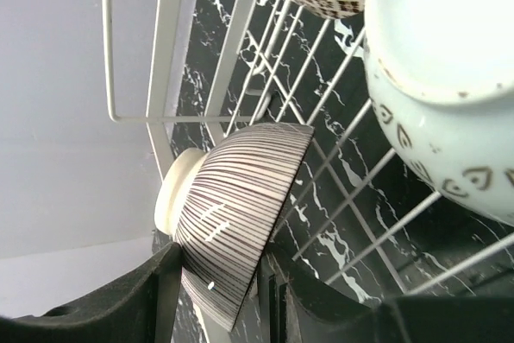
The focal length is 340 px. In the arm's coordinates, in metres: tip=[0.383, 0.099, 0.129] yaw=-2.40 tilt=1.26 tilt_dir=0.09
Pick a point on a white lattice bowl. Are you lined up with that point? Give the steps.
White lattice bowl: at (222, 198)
Spot straight below the gripper: (406, 220)
Error right in the picture: about 0.012 m, ignoring height (the point only appears left of the landing spot because of the viewpoint)
Error up in the picture: about 0.026 m
Picture right, in the arm's axes = (cos(yaw), sin(yaw)) = (cos(-2.40), sin(-2.40)) = (-0.737, -0.675)
Picture up, in the arm's axes = (-sin(yaw), cos(yaw)) = (0.675, -0.737)
Move = error right * picture right + error up * picture up = 0.012 * (-0.737, -0.675) + 0.026 * (0.675, -0.737) = (0.009, -0.027) m
Target = tip + move = (0.383, 0.099) + (0.009, -0.027) = (0.392, 0.072) m
Distance to move = sqrt(0.009^2 + (-0.027)^2) = 0.028 m
Lined up (within 0.02 m)? 0.028 >= 0.02, so no
